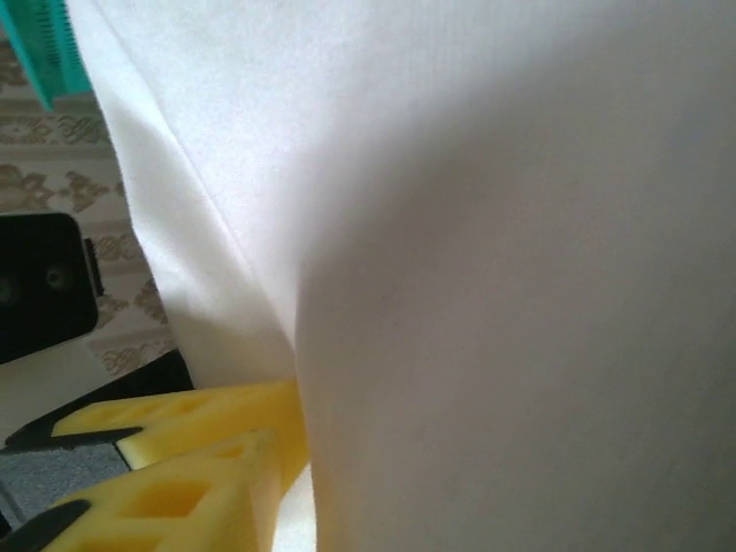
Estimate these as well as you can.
How far away does the point at <106, 419> sit from the point where this was shot in centimetres? Digits only. Answer: 10.3
farther from camera: the point at <185, 334> or the point at <144, 491>? Answer: point at <185, 334>
please estimate depth for the point at <346, 470>
[centimetres] Digits only. Answer: 8.6
How far apart, point to point, are the point at <56, 120> and the point at <106, 419> in centimetres? Digits only. Answer: 54.5
Estimate the extra distance from the camera to the point at <56, 120> compared with the point at <89, 485>. [centimetres] Digits only. Answer: 41.9
If I'm looking through this camera, how far away is the point at <94, 470> in centimetres? Digits only. Answer: 8.8
Report the point-to-point distance between the point at <144, 491> and the point at <346, 470>. [centimetres] Digits only. Answer: 3.6
